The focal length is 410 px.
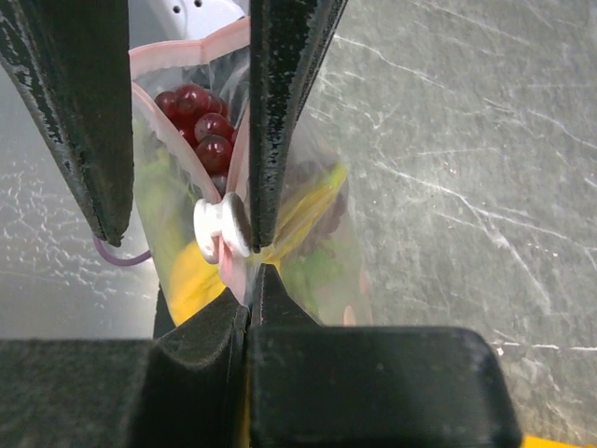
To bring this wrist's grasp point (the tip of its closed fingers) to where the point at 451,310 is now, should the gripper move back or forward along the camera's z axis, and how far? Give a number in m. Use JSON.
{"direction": "forward", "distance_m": 0.303}

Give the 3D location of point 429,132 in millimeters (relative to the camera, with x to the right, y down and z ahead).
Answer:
(157, -111, 497)

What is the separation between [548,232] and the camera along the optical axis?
1.560 feet

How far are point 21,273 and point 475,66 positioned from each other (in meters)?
0.598

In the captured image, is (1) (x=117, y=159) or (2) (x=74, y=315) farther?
(2) (x=74, y=315)

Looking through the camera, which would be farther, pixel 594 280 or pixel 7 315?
pixel 594 280

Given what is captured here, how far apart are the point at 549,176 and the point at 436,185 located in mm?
136

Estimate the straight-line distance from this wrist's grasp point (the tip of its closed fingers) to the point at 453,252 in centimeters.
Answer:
37.0

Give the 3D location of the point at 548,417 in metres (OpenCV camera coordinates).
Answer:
(0.258, 0.201, 0.432)

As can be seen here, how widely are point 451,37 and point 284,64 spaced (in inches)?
21.32

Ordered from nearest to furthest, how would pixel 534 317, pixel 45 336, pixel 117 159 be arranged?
pixel 117 159
pixel 45 336
pixel 534 317

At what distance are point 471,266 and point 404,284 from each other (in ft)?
0.259

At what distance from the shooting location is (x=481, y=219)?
476 millimetres

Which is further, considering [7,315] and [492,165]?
[492,165]

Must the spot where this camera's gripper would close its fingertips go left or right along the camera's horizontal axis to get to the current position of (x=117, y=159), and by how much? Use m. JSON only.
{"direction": "left", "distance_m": 0.030}

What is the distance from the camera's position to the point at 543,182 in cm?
48.9

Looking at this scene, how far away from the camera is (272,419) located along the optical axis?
0.030m

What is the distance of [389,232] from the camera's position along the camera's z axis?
46.8cm

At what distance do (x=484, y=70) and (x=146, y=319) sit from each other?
1.657 ft

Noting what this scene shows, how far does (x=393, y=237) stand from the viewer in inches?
18.38

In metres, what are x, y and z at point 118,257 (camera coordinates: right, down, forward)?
(-0.203, 0.037, 0.445)

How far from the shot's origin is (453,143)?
49.5 centimetres

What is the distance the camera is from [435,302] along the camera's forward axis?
0.453 metres

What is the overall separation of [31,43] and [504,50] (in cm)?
58.5

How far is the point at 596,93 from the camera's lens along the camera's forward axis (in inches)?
20.35

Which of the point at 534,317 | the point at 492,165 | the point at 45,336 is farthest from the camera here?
the point at 492,165

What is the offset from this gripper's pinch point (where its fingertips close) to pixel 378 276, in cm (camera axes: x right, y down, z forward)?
(10.2, 4.1, 30.8)
